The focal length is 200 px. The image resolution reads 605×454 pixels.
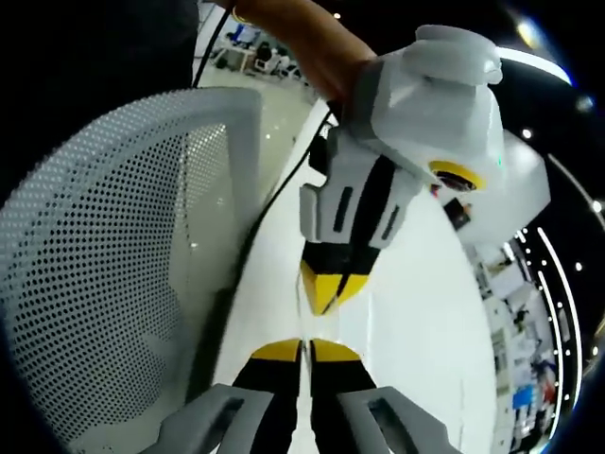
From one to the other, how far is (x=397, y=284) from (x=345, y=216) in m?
0.303

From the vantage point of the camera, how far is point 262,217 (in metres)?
0.276

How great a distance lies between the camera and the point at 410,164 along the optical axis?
0.098 meters

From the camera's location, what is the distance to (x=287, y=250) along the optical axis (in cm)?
26.0

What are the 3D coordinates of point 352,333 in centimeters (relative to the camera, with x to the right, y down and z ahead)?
(6.4, 11.9, 23.7)

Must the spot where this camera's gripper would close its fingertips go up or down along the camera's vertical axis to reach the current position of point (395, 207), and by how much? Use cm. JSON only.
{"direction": "up", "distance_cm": 7.9}

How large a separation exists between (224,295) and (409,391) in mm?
315

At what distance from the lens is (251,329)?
179 mm

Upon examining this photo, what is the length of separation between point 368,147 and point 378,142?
1.3cm

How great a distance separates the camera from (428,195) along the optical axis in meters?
1.160

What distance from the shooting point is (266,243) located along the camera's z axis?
24.7 centimetres

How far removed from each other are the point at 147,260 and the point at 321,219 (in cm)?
13.7

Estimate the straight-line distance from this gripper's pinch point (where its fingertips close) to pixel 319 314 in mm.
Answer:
16

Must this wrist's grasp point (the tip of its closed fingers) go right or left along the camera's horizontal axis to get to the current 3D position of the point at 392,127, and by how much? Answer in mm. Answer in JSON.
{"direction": "right", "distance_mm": 24}

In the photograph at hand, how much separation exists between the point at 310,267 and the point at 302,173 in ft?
0.979

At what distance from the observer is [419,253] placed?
1.613 feet

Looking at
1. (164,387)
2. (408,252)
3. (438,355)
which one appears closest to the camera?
(164,387)

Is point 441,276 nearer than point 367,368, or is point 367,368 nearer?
point 367,368

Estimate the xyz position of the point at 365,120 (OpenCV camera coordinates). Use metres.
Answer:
(0.029, -0.056, 0.077)

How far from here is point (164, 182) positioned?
121 millimetres

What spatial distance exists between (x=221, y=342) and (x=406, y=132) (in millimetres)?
202

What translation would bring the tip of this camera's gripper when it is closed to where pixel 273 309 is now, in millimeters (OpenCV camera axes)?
(-43, 17, 76)

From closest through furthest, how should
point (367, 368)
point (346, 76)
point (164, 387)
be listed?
1. point (346, 76)
2. point (164, 387)
3. point (367, 368)

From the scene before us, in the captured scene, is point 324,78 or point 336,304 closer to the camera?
point 324,78

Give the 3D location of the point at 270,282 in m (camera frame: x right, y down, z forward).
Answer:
(-0.036, 0.046, 0.221)

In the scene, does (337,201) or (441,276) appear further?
(441,276)

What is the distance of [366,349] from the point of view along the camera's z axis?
0.232 m
